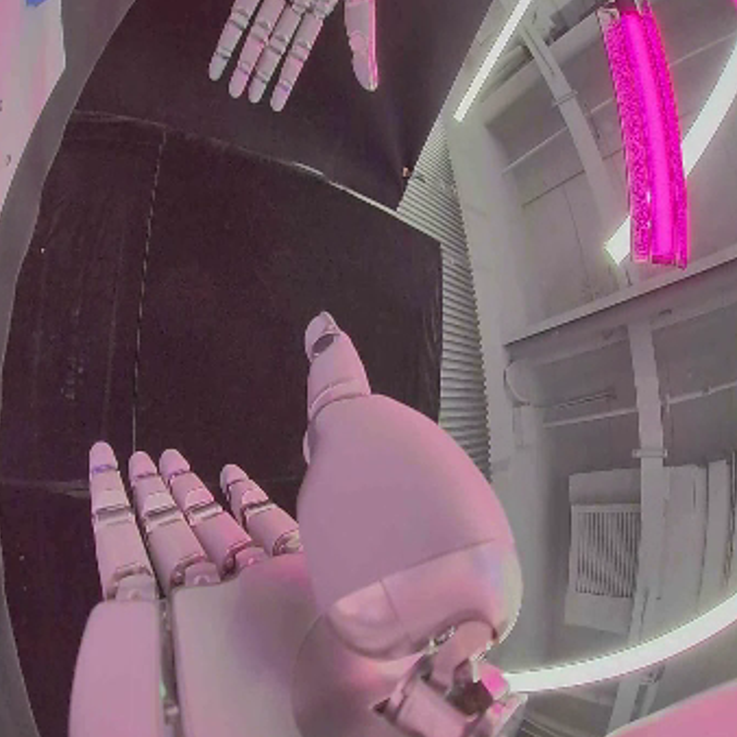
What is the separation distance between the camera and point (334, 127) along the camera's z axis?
39.53 inches

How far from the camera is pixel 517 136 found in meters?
2.376

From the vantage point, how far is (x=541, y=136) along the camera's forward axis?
221.4 centimetres

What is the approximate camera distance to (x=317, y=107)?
925 mm

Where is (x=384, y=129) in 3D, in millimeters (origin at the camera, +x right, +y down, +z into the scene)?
(92, -804, 1102)

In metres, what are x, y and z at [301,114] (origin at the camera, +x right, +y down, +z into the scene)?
(-0.219, -0.751, 0.915)

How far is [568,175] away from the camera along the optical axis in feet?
7.140

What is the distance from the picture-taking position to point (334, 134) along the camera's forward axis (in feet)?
3.349

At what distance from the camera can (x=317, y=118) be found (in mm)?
952

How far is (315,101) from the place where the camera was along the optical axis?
2.964ft

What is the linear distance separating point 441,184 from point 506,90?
1.631 meters

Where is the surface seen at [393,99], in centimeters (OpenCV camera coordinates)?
(12.9, -86.7, 101.4)

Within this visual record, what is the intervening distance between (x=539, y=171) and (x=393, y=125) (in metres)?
2.106

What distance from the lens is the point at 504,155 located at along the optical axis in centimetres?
253.2
